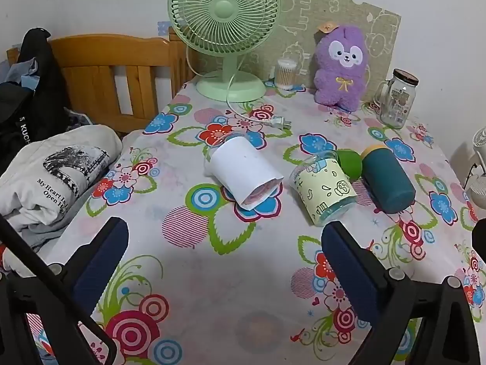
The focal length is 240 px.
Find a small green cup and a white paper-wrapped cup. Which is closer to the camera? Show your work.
Small green cup: pixel (349, 162), depth ≈ 31.7 cm
White paper-wrapped cup: pixel (243, 171), depth ≈ 28.0 cm
Depths: 28.0 < 31.7
Closer to the camera: white paper-wrapped cup
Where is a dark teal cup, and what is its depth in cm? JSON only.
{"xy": [386, 178], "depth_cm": 29.1}
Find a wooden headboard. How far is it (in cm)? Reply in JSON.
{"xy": [112, 74], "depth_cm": 73.2}
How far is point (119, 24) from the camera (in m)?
0.63
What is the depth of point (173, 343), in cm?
16.9
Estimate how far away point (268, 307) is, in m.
0.20
